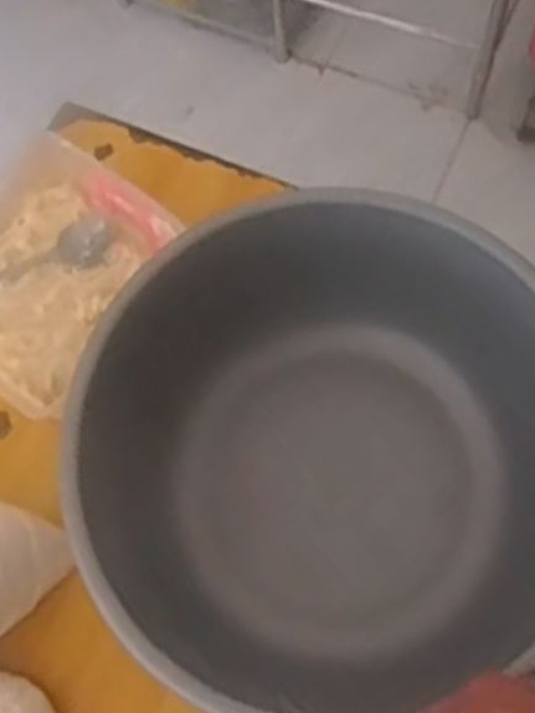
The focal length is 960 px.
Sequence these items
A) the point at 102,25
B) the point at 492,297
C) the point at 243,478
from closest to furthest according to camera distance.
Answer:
1. the point at 492,297
2. the point at 243,478
3. the point at 102,25

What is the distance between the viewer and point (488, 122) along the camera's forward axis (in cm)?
173.7

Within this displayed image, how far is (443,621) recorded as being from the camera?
0.798m

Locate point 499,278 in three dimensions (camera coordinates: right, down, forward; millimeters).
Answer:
(172, -59, 709)

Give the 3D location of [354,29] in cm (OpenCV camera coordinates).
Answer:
(16.3, -61.3, 172.3)

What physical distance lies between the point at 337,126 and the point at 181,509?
1191mm

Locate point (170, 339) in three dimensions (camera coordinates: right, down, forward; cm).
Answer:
(-8.1, -1.6, 80.6)

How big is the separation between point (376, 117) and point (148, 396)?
3.809 feet

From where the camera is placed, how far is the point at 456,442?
819 millimetres

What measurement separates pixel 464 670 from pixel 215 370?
11.95 inches

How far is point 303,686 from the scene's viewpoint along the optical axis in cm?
76.9

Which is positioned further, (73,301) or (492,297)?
(73,301)

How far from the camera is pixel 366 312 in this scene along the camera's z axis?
2.659 feet

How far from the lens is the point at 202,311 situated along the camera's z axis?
0.814 meters

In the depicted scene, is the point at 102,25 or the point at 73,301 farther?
the point at 102,25

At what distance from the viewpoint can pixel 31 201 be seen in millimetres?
874

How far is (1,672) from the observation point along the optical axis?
0.760m

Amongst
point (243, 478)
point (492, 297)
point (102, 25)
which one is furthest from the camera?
point (102, 25)

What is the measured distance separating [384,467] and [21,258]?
0.366 metres

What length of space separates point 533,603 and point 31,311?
48.0 centimetres

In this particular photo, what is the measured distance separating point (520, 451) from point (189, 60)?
126.7 centimetres

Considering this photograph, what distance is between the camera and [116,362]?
0.792 metres
